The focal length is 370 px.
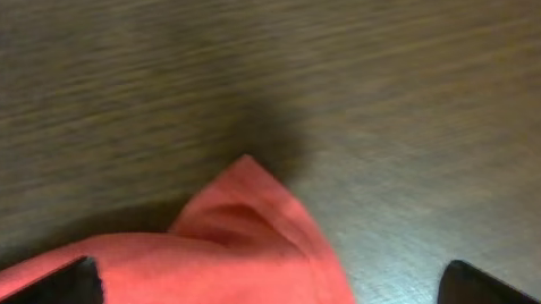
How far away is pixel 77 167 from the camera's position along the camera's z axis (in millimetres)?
133

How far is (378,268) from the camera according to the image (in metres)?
0.147

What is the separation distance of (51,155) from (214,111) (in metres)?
0.061

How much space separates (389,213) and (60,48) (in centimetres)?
14.0

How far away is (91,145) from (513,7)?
179 mm

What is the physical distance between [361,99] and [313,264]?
0.220 feet

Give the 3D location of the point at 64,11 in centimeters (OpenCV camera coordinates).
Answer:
(-7.5, -5.1, 13.2)

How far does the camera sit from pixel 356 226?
0.146m

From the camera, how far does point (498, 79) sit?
0.153m

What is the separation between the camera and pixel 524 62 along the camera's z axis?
0.154 meters

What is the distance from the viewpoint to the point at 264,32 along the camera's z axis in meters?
0.141

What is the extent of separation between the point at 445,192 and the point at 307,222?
0.193 ft

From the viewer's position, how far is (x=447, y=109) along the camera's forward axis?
150 millimetres

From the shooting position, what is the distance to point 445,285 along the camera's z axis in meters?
0.094

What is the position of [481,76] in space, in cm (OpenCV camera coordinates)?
(8.8, -3.1, 15.2)

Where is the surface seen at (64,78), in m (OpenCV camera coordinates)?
(-0.075, -0.027, 0.132)

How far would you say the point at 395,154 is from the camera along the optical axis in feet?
0.484

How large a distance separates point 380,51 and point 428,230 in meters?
0.075
